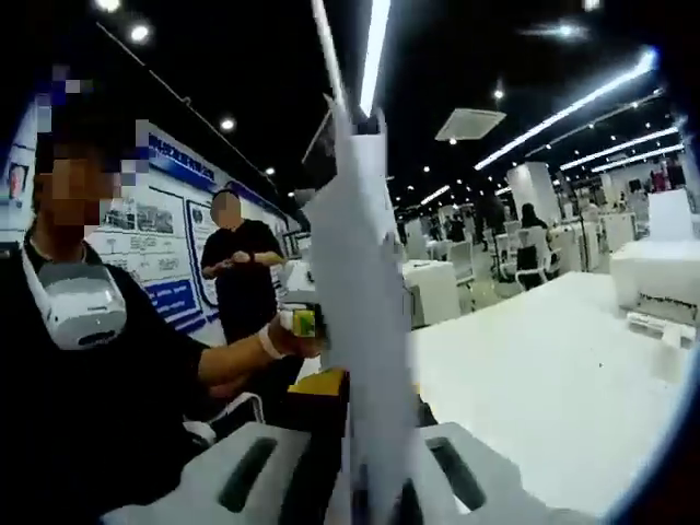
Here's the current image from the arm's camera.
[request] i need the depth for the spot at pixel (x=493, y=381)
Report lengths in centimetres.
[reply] Looks like 32.5 centimetres.
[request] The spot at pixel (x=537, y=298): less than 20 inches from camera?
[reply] no
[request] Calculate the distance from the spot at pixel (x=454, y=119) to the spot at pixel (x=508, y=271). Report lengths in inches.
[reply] Approximately 82.0 inches.
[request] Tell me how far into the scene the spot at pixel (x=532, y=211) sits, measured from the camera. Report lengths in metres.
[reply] Somewhere near 2.229 metres.
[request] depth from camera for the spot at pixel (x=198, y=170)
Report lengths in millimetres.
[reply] About 2059 millimetres.
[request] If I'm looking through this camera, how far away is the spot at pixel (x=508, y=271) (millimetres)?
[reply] Its depth is about 2036 millimetres.
